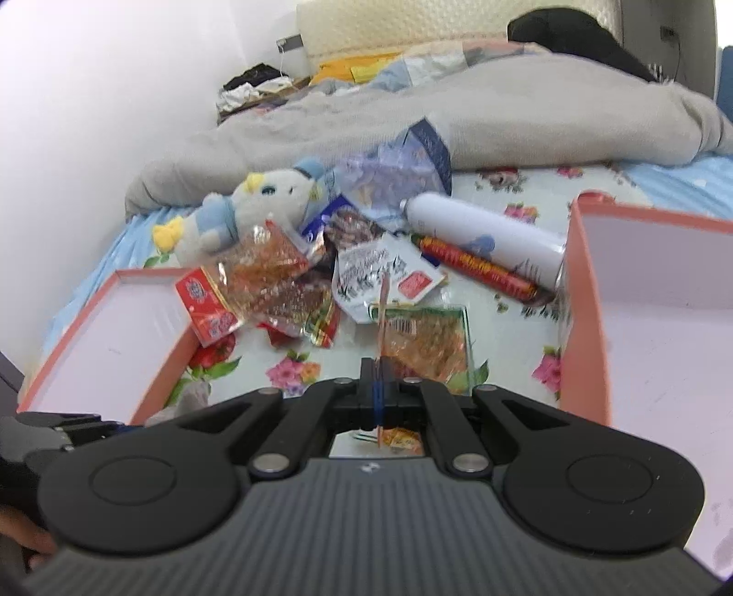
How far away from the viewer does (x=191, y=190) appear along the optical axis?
67.2 cm

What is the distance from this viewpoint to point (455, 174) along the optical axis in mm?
554

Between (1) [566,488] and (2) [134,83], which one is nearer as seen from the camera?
(1) [566,488]

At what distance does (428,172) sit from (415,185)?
0.026 meters

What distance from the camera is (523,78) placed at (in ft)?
2.017

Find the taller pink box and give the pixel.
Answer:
(587, 298)

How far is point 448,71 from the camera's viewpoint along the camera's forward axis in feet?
2.652

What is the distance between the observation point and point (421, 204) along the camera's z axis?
0.417 metres

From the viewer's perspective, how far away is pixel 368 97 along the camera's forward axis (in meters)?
0.785

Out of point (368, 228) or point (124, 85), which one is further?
point (124, 85)

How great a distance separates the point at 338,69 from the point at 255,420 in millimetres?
1764

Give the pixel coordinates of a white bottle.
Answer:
(481,229)

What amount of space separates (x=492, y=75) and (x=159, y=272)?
818mm

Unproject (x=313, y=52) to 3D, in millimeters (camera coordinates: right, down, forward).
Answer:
(-336, -1317, 1604)

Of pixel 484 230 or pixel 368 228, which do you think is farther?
pixel 368 228

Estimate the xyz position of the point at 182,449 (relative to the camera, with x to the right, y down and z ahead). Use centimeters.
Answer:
(-3.8, 3.3, 5.4)

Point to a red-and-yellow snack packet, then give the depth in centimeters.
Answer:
(477, 267), 36.1 centimeters

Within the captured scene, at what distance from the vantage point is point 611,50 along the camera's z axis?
0.667 meters

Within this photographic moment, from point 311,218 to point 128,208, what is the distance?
0.729 meters

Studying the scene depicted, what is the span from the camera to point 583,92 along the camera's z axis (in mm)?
532
